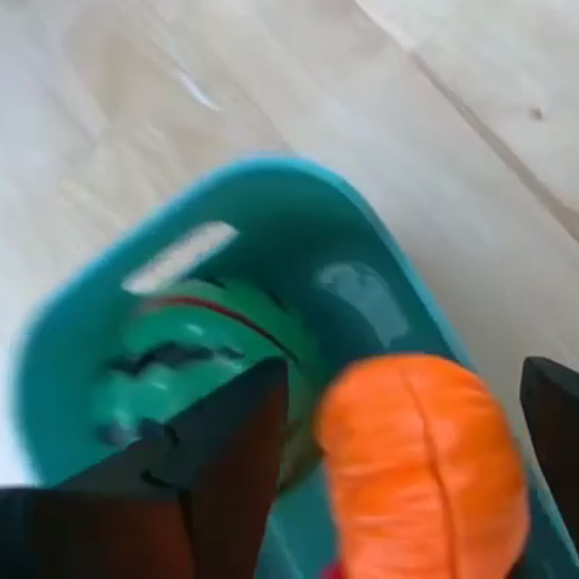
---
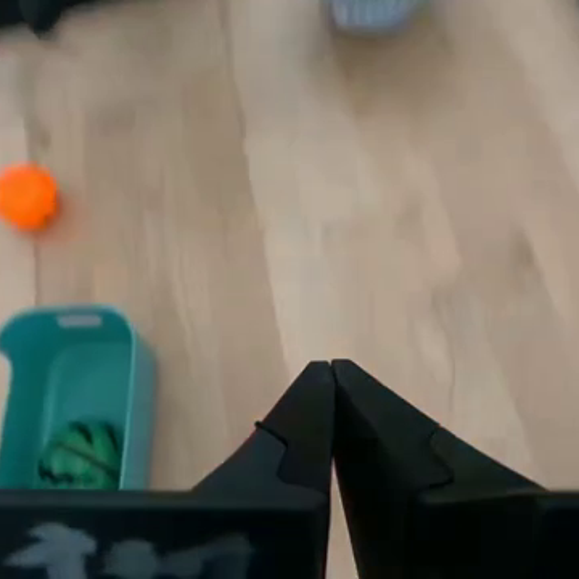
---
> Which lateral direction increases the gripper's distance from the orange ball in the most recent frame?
right
